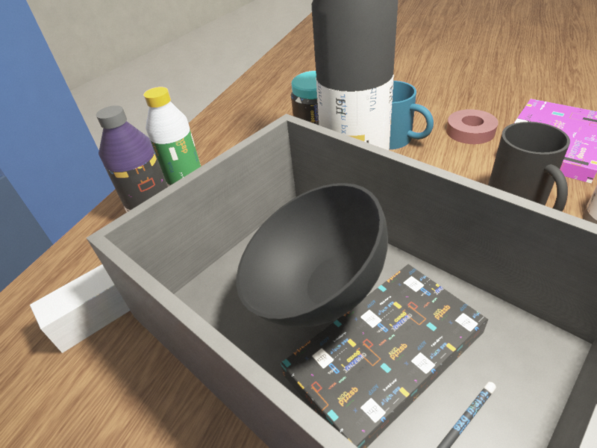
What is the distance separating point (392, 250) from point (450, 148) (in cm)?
23.5

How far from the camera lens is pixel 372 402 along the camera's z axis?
1.095 feet

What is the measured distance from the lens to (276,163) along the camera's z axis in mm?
508

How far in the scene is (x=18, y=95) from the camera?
1.414 meters

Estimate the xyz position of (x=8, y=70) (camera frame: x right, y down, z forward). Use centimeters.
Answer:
(-94.5, -50.0, 137.0)

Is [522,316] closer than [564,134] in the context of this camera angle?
Yes

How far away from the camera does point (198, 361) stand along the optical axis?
0.337 meters

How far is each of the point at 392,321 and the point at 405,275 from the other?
0.058 metres

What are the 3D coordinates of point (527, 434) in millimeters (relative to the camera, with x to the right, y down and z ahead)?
(179, 164, 328)

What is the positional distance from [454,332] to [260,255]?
0.190 m

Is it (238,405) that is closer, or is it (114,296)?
(238,405)

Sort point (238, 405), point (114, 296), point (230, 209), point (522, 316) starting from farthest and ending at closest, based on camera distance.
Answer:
point (230, 209)
point (114, 296)
point (522, 316)
point (238, 405)

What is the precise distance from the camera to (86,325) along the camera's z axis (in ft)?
1.405

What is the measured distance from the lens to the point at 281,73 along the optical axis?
881 mm

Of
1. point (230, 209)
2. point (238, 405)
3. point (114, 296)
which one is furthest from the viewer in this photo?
point (230, 209)

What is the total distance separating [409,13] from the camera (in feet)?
3.551

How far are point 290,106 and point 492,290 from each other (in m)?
0.495

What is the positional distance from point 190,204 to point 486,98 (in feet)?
1.842

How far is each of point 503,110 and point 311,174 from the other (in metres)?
0.385

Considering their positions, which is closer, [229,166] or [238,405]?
[238,405]

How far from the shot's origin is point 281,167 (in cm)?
51.8

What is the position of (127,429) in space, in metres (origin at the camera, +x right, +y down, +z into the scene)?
(-0.147, 0.177, 0.362)

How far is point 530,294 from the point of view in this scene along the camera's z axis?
392 millimetres
